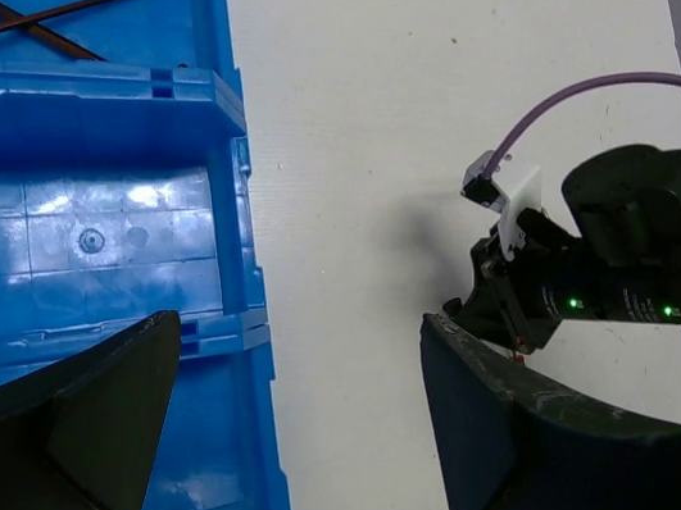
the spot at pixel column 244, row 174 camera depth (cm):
37
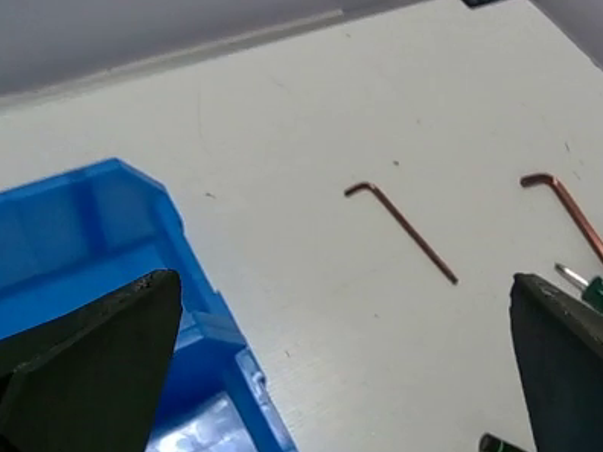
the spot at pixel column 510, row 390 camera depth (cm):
54
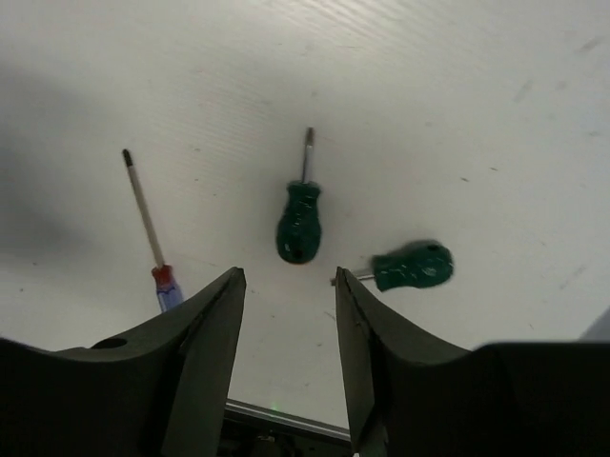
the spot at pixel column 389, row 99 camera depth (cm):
25
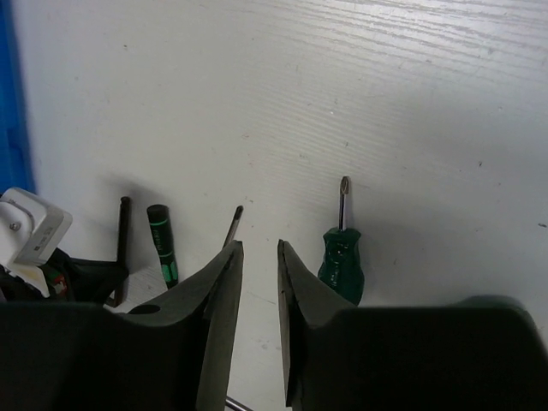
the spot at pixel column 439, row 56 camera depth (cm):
19
